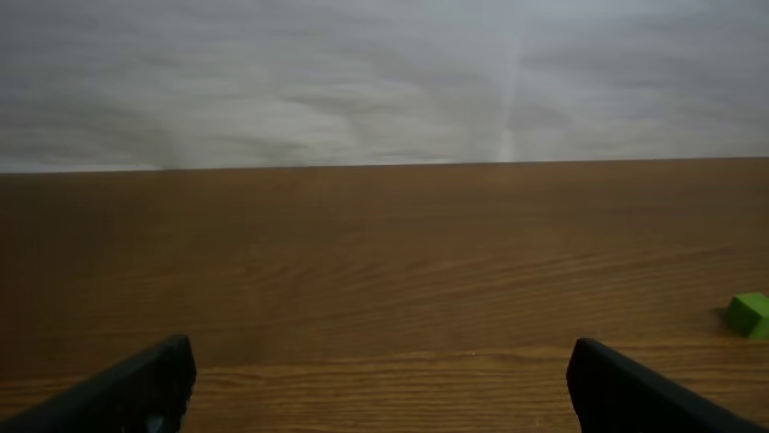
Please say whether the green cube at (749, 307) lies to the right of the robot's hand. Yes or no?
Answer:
Yes
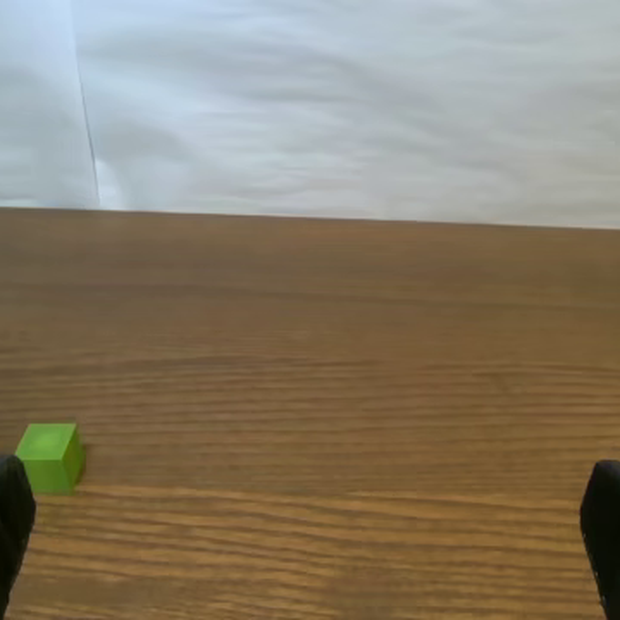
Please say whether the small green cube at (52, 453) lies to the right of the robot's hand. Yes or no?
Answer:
No
